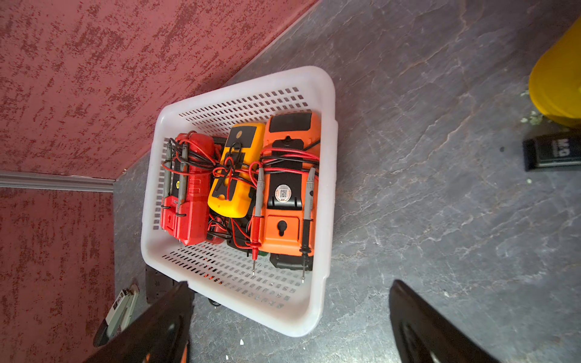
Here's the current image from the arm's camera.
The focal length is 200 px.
I want to know how far the surface at <449, 71> is from the camera. Tell me briefly. Answer: 24.3cm, roughly.
How far would I have to move to get from the surface at <136, 98> to the surface at <267, 225> in a straight line? Tell me briefly. Answer: Roughly 44.2cm.
What's the length of the vector from the surface at <164, 217> to the surface at <524, 34>? Tell me briefly. Answer: About 52.5cm apart.
